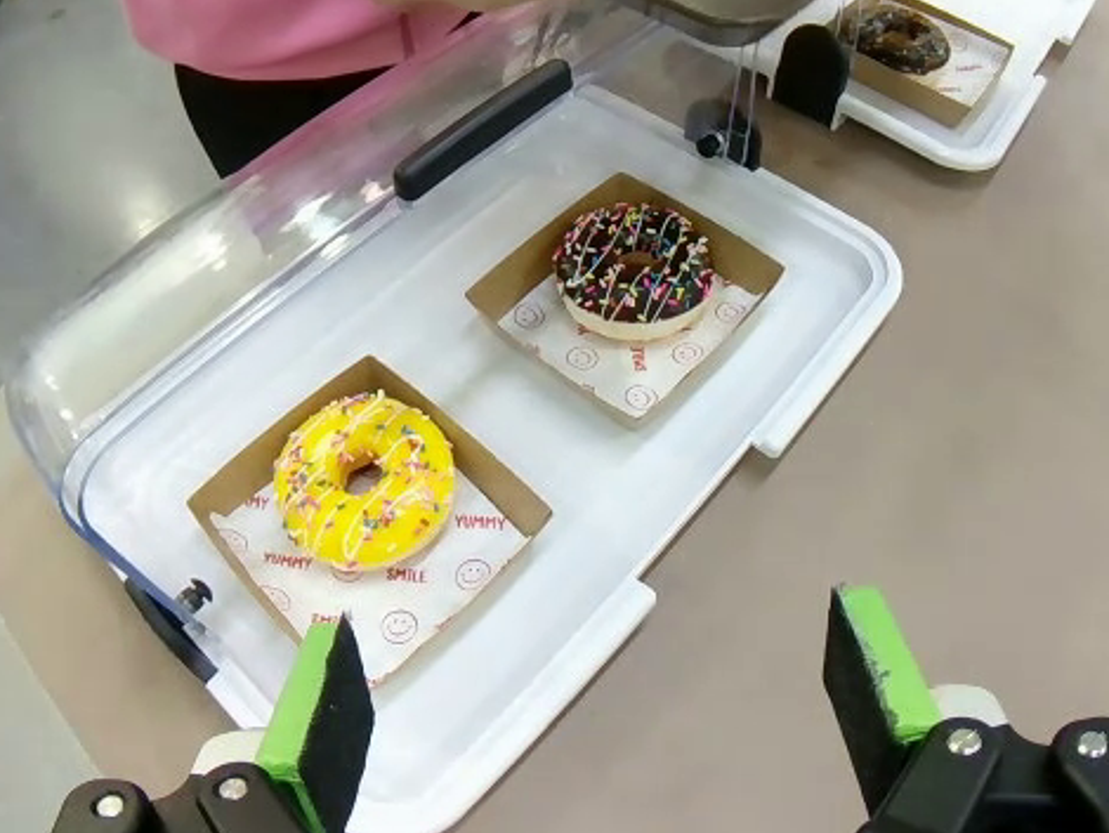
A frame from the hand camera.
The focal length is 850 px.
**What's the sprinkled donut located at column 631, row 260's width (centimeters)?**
about 9.1 centimetres

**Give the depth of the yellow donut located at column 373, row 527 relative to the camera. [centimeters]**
about 40.1 centimetres

